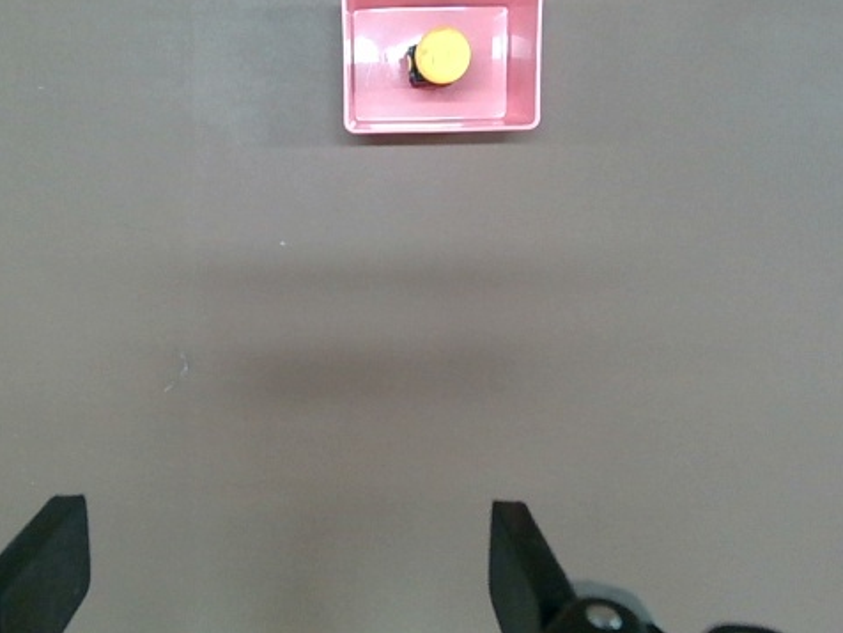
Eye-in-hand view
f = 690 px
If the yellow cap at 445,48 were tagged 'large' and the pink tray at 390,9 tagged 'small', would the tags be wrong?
Yes.
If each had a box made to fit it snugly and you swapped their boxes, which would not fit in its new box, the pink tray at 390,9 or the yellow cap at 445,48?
The pink tray.
